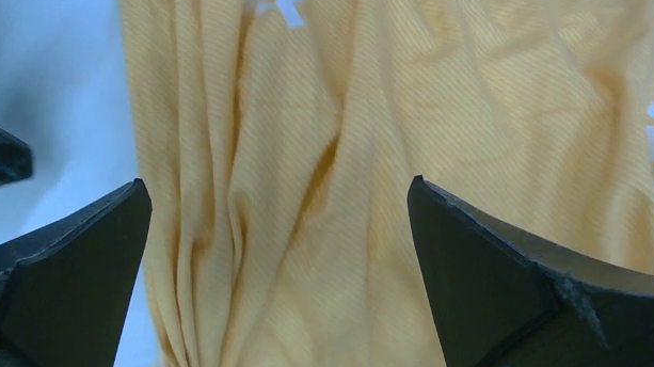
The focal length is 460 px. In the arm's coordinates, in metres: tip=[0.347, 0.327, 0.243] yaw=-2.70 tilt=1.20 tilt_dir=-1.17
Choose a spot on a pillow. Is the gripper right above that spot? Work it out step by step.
Pillow: at (35, 63)
Spot straight below the gripper: (267, 212)
Offset right in the picture ≈ -0.107 m
Offset up in the picture ≈ 0.067 m
Picture right, in the arm's axes = (cos(yaw), sin(yaw)) = (cos(-2.70), sin(-2.70)) = (-0.904, -0.427)
Picture up, in the arm's axes = (-sin(yaw), cos(yaw)) = (0.427, -0.904)
Move = offset right · picture right + offset up · picture up = -0.107 · (-0.904, -0.427) + 0.067 · (0.427, -0.904) = (0.125, -0.015) m
Goal = tip + move = (0.347, 0.327) + (0.125, -0.015) = (0.472, 0.312) m
Length of the move = √(0.125² + (-0.015)²) = 0.126 m
Lined up (within 0.02 m)? 0.126 ≥ 0.02, so no
